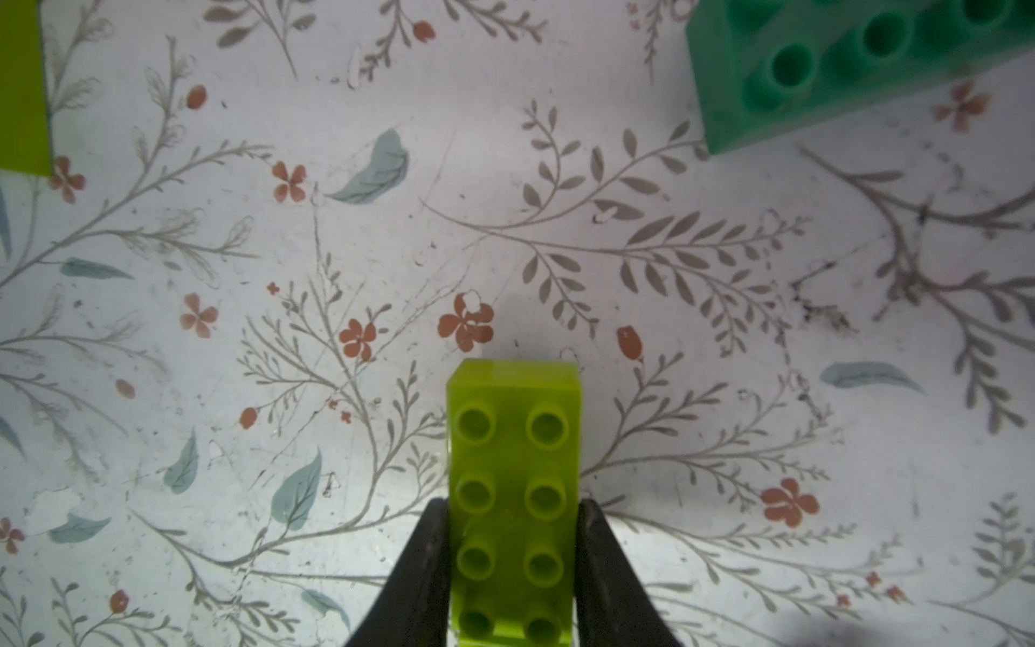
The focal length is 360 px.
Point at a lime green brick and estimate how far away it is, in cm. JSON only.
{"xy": [512, 403], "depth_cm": 8.4}
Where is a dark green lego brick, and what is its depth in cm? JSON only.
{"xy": [792, 61], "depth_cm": 7.2}
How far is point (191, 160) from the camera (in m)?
0.117
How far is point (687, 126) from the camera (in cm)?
9.6
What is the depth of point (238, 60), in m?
0.111
